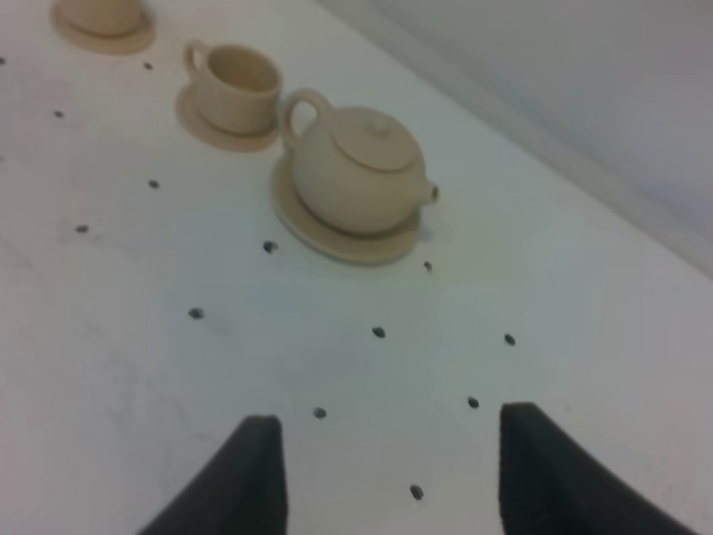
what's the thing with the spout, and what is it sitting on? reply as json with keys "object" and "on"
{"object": "teapot", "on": "round saucer"}
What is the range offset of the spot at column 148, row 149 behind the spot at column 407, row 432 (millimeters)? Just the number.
64
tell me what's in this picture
a beige tea set on saucers sits on a white surface dotted with small dark spots, with dark gripper fingers showing at the bottom.
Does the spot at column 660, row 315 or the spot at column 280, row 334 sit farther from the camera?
spot at column 660, row 315
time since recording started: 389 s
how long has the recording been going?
it's been going for 389 seconds.
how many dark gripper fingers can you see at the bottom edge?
two fingers
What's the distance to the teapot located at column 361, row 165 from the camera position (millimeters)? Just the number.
407
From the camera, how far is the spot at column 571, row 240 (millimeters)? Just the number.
536
